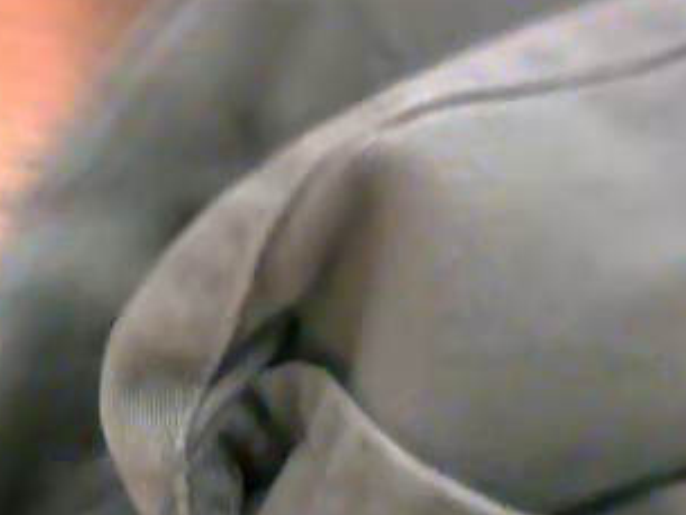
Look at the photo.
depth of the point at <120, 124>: 0.154 metres
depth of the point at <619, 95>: 0.166 metres
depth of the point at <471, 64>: 0.162 metres
